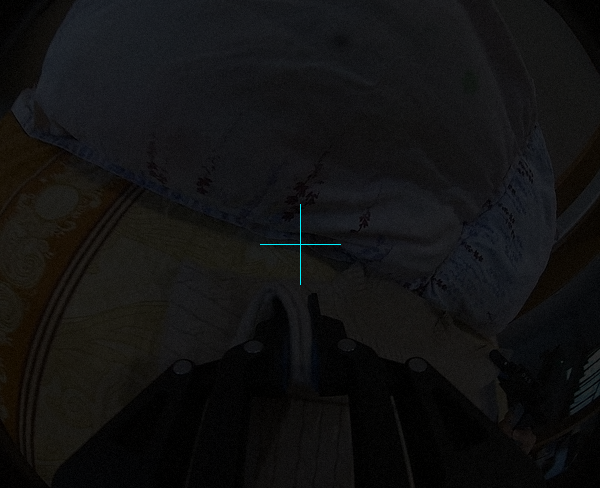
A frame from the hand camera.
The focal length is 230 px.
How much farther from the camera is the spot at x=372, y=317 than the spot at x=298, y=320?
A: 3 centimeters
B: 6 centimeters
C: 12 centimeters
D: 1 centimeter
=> C
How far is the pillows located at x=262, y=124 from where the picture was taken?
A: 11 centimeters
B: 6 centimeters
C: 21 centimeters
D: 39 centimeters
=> A
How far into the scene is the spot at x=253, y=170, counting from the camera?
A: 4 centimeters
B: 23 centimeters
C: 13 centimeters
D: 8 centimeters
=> C
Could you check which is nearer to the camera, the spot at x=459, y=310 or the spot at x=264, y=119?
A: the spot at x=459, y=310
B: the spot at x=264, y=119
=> B
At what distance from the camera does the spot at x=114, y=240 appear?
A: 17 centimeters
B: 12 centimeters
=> B
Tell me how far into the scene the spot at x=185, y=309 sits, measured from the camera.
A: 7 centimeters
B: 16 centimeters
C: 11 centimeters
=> C
